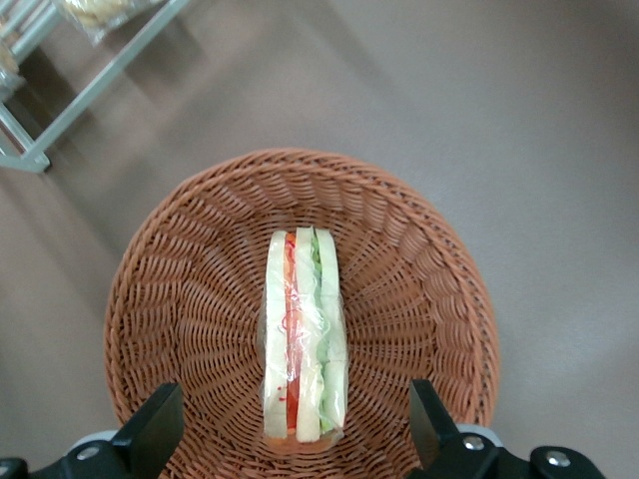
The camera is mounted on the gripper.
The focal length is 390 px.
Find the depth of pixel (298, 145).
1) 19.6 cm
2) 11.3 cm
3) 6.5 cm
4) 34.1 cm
4)
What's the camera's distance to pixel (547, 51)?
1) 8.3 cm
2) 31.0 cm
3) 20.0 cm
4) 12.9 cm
2)
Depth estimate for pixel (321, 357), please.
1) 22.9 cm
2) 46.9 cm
1)
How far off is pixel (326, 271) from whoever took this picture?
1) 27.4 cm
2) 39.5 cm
1)
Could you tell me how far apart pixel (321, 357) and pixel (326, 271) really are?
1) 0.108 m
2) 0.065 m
2)
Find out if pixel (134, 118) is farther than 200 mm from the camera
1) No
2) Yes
2)
